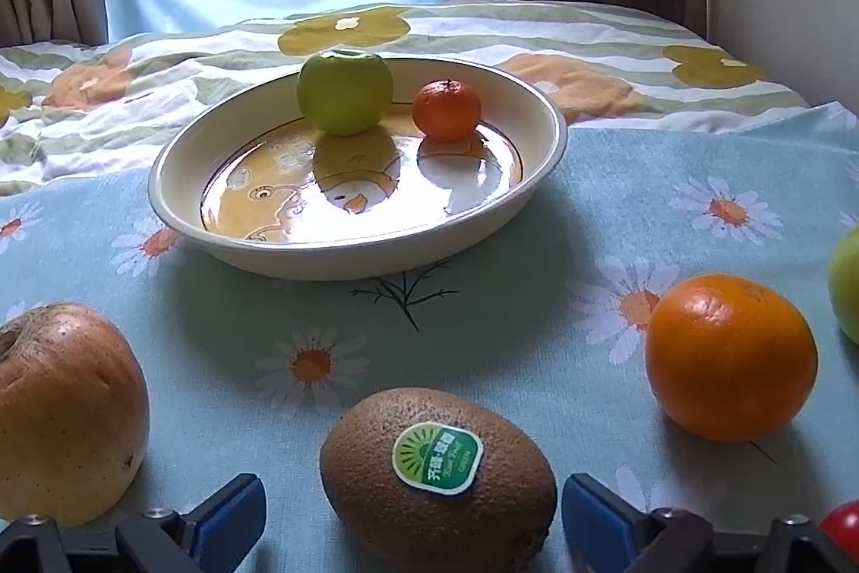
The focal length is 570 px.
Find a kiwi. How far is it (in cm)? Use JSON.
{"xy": [479, 534], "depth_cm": 11.2}
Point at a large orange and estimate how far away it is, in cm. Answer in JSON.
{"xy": [733, 359], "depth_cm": 14.1}
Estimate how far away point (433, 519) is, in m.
0.112
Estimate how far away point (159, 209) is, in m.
0.219
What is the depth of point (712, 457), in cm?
16.2
